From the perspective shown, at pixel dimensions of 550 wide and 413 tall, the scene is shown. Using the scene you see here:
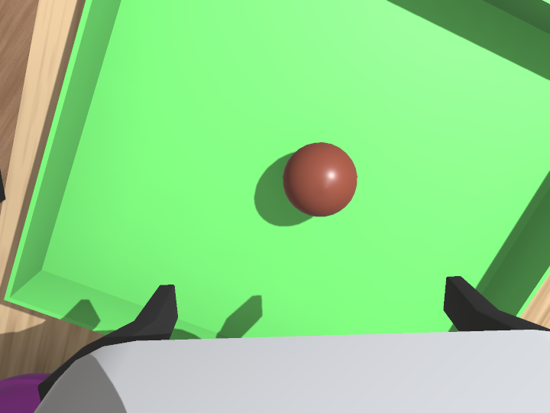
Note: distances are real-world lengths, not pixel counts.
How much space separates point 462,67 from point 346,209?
0.323ft

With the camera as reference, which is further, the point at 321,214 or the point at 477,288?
the point at 477,288

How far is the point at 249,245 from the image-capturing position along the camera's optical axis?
260 mm

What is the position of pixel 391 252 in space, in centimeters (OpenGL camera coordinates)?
(7.1, -2.8, -26.2)

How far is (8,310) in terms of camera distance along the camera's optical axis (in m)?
0.27

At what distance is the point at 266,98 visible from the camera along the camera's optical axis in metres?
0.23

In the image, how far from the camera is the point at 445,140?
0.24m

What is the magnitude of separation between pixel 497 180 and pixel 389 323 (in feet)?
0.36

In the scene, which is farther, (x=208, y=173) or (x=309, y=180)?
(x=208, y=173)

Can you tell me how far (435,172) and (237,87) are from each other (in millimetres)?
122

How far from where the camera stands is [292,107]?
23.5cm

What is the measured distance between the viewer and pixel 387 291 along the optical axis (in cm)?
27.0

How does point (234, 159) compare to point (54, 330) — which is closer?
point (234, 159)

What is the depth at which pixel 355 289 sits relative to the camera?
26.9 centimetres

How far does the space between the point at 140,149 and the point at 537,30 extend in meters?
0.22

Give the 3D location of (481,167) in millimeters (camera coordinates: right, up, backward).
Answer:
(118, 23, -247)

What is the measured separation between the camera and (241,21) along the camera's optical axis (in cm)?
22.2
